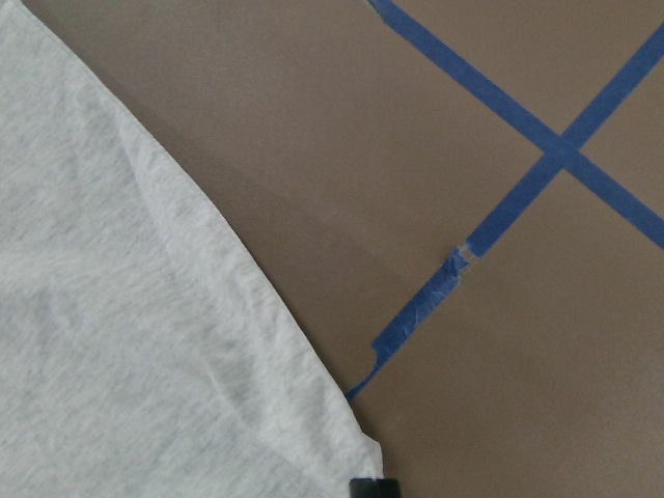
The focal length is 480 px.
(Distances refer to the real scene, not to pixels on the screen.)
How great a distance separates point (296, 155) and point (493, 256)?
10.0cm

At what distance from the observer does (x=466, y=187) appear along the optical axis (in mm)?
214

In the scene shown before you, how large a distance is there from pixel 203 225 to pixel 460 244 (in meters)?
0.115

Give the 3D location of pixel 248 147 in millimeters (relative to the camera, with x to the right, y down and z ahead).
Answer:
(-40, -47, 227)

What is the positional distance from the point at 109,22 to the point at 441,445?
10.09 inches

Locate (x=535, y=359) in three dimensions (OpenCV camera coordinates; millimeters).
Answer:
(85, 47, 202)

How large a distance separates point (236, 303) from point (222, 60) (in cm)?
11.8

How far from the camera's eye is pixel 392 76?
0.735 ft

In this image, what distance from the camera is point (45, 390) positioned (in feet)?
0.713

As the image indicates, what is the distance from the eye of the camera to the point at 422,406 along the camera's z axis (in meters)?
0.204

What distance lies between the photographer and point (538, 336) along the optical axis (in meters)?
0.204

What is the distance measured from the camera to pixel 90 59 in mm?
240

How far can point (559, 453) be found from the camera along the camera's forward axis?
0.197 m

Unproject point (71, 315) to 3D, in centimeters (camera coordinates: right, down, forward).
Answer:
(-12.1, 3.2, 22.1)

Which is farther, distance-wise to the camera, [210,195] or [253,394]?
[210,195]

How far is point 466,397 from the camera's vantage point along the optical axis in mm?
203

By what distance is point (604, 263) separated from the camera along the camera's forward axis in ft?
0.671

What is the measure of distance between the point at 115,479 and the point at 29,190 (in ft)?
0.461

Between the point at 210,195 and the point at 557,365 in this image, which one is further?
the point at 210,195

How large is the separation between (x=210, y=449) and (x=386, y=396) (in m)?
0.079

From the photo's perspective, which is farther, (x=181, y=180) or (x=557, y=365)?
(x=181, y=180)
